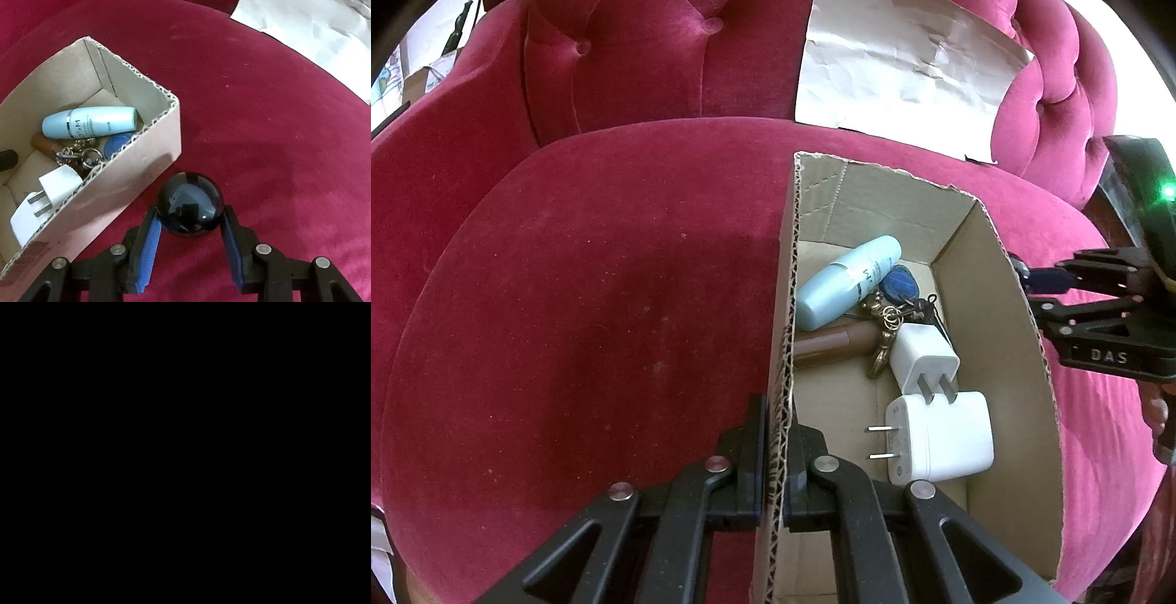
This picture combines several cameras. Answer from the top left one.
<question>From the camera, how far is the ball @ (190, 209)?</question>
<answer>9.4 cm</answer>
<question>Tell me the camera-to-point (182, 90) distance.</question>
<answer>19.3 cm</answer>
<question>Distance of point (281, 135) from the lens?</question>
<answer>17.0 cm</answer>
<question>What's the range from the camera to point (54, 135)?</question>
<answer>14.8 cm</answer>
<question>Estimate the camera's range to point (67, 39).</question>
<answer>25.8 cm</answer>
